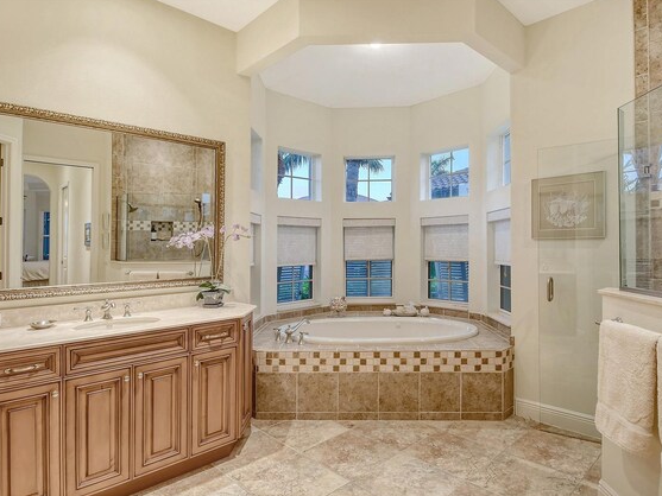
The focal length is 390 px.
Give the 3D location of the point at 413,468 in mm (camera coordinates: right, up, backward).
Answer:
(492, -1319, -2311)

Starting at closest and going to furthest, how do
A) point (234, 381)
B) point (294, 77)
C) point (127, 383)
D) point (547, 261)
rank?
point (127, 383)
point (234, 381)
point (547, 261)
point (294, 77)

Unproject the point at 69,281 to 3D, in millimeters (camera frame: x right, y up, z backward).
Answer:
(-1528, -198, -2271)

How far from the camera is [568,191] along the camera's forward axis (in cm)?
279

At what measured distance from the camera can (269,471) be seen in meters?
2.29

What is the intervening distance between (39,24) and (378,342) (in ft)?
9.86

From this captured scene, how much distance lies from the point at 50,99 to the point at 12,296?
1.13 metres

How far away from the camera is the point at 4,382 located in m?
1.69

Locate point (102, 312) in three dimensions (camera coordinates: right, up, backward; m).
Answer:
(-1.39, -0.39, -2.36)

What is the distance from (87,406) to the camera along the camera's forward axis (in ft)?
6.21

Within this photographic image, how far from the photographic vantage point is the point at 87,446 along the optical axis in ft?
6.20

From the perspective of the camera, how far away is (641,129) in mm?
2169

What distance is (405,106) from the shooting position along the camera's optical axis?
4.52m

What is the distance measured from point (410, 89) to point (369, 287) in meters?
2.29

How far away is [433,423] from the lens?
288 cm

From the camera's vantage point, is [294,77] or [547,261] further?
[294,77]

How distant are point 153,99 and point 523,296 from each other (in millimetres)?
3081

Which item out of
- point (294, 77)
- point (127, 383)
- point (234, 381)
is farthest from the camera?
point (294, 77)

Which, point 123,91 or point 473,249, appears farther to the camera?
point 473,249

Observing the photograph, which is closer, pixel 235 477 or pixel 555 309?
pixel 235 477

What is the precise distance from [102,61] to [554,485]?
3.64m

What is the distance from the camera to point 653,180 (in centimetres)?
218

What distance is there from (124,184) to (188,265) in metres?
0.67
